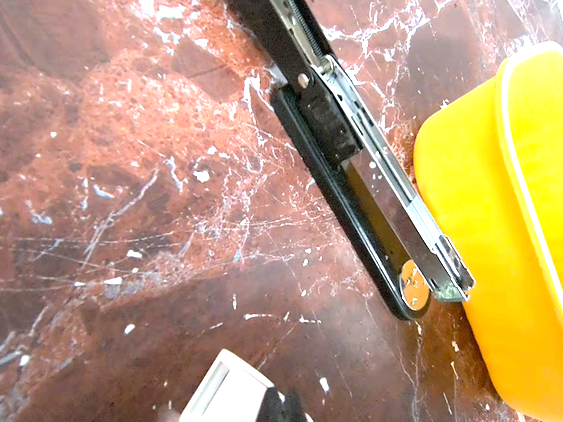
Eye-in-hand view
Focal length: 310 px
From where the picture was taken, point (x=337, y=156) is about 163 mm away.
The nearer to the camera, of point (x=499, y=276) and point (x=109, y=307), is point (x=109, y=307).
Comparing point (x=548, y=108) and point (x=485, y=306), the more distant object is point (x=548, y=108).
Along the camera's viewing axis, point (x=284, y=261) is 154 mm out.
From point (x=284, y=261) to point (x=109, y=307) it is 78 mm.
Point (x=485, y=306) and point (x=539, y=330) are 29 mm apart.
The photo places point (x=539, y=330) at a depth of 176 mm.
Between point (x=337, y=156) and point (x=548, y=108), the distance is 218 mm.
